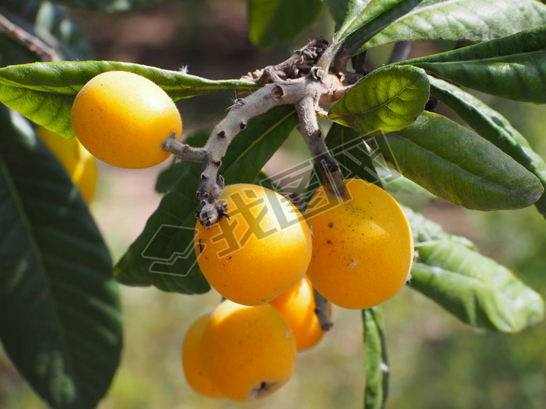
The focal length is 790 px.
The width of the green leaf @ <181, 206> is 3.7 cm.
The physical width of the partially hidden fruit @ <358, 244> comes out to 3.0 cm.
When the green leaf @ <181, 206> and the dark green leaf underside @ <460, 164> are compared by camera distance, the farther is the green leaf.
